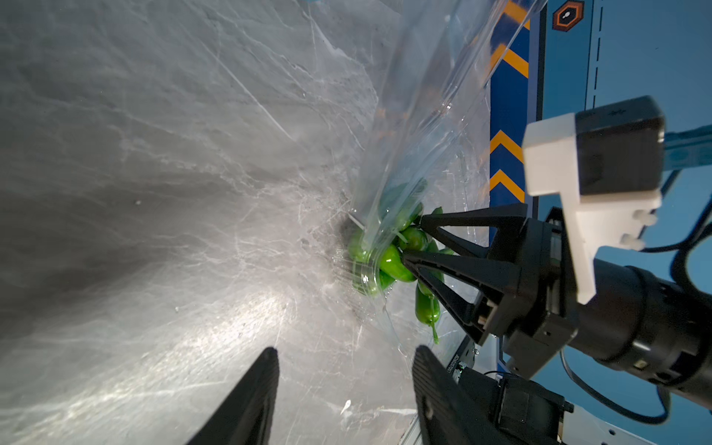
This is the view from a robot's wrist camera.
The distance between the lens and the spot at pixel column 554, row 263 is 16.1 cm.
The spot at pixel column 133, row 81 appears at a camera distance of 10.8 cm.
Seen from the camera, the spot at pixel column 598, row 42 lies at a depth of 43.7 cm.
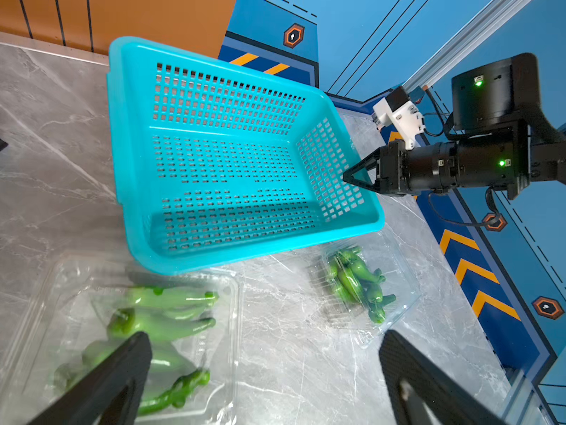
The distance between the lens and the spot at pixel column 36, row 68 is 28.7 cm.
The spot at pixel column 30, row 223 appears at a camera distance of 22.5 cm.
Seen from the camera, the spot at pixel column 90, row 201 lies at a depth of 26.2 cm.
